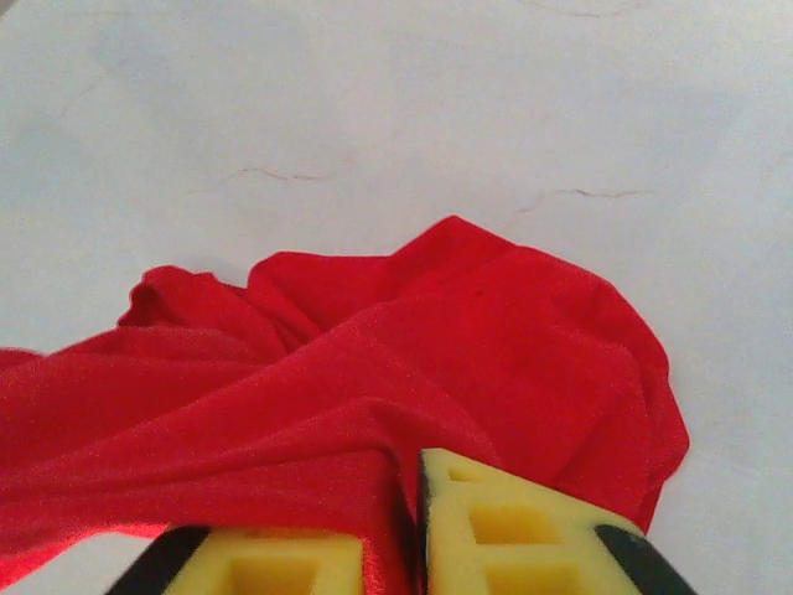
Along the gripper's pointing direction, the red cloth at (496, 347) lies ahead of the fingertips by sixteen centimetres.
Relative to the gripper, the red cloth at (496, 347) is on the right.
